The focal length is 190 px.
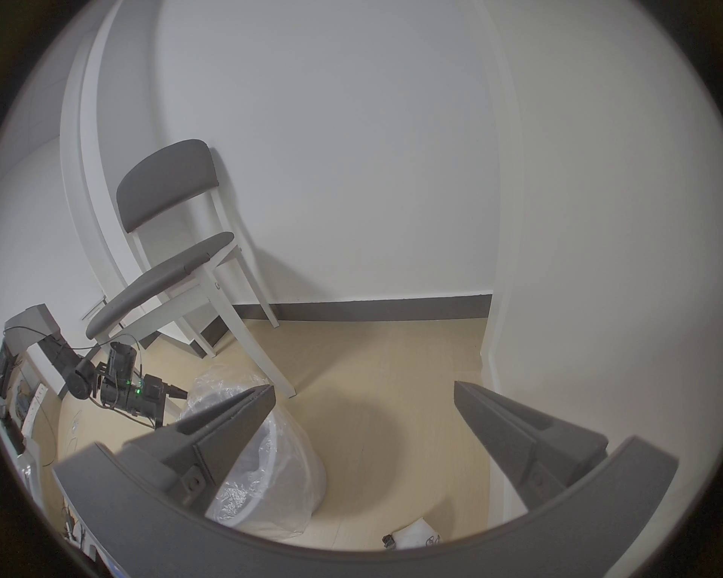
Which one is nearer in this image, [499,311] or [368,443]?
[499,311]

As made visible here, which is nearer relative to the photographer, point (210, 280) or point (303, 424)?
point (210, 280)

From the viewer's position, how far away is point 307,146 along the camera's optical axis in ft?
1.386

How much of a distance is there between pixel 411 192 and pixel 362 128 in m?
0.192

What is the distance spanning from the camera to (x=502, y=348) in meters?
0.248

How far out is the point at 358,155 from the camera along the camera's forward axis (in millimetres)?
413

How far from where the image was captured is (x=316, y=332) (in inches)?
28.05

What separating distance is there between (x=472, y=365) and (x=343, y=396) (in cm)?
35.0

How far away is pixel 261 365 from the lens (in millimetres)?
415

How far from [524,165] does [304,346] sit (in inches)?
28.21

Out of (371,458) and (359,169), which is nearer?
(371,458)

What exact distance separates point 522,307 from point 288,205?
58.9 cm

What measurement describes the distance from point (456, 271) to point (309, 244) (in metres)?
0.444

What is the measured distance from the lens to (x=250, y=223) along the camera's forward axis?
0.592 metres

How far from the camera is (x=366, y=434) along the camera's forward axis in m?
0.376

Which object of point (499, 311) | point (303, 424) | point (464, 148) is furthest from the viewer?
point (303, 424)

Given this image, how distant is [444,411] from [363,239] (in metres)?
0.482

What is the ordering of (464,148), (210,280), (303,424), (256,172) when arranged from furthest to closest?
(256,172) → (303,424) → (464,148) → (210,280)

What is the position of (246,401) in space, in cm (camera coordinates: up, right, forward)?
(-4.5, -4.6, 6.4)

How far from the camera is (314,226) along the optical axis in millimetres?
547

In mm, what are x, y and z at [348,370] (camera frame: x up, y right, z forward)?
(-236, -39, 541)

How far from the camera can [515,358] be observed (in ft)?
0.644

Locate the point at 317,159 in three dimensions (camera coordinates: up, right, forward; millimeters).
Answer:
(330, -113, 437)
